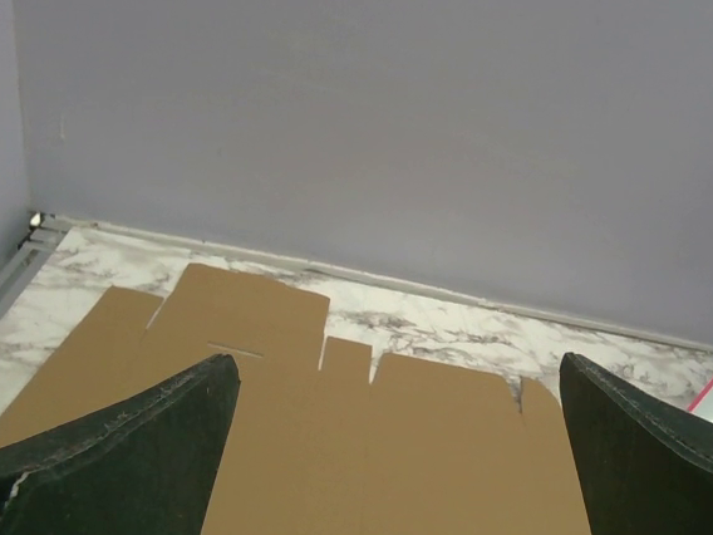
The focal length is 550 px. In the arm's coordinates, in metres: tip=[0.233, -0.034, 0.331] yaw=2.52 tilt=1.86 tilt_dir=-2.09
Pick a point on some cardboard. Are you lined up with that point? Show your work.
Cardboard: pixel (397, 485)
Spot straight below the gripper: below the image
Offset right in the image ≈ 0.094 m
Offset up in the image ≈ 0.219 m
Image right, in the arm's axes = (cos(yaw), sin(yaw)) = (cos(2.52), sin(2.52)) = (-0.813, 0.582)
Image up, in the arm's axes = (-sin(yaw), cos(yaw)) = (-0.582, -0.813)
Move = offset right × image right + offset up × image up = 0.094 × (-0.813, 0.582) + 0.219 × (-0.582, -0.813) = (-0.204, -0.123) m
Target = tip + move = (0.233, -0.034) + (-0.204, -0.123) = (0.029, -0.157) m
Length of the move = √((-0.204)² + (-0.123)²) = 0.238 m
Lined up (within 0.02 m)? 0.238 ≥ 0.02, so no
